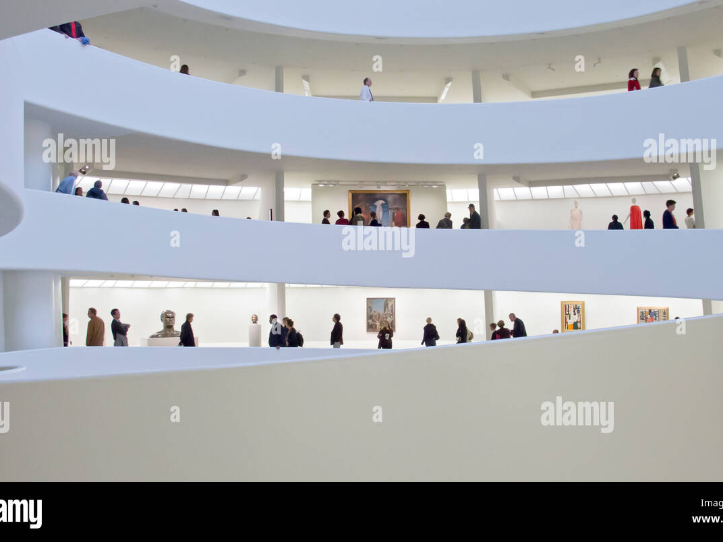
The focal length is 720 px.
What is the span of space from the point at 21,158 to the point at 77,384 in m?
6.23

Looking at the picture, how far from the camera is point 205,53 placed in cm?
1990

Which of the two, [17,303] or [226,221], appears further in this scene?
[226,221]

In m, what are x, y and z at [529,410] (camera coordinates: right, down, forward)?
(1.36, 1.13, 5.80)

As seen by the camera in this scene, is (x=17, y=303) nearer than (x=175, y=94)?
Yes

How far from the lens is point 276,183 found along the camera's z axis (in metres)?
20.5

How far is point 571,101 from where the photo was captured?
58.3 ft

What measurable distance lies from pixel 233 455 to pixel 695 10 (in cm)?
1618

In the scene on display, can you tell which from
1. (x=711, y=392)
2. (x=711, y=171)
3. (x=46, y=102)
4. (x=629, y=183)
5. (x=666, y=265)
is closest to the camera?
(x=711, y=392)

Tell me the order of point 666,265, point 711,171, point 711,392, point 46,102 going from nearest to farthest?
point 711,392 → point 46,102 → point 666,265 → point 711,171

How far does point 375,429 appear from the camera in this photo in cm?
596

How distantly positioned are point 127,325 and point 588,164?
12759 mm

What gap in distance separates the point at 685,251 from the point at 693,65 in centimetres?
733

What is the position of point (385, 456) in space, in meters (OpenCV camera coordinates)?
(0.20, 1.54, 5.96)

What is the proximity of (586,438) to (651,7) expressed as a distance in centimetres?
1494

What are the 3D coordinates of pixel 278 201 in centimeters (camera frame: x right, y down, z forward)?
(-232, -193, 2015)

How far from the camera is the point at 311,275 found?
17080 millimetres

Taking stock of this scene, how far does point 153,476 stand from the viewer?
6082 millimetres

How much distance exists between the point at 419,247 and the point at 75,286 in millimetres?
12527

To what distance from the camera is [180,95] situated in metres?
16.4

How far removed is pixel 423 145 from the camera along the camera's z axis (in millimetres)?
18421

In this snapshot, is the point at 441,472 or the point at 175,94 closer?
the point at 441,472

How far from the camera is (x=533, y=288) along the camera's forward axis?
17.1 metres
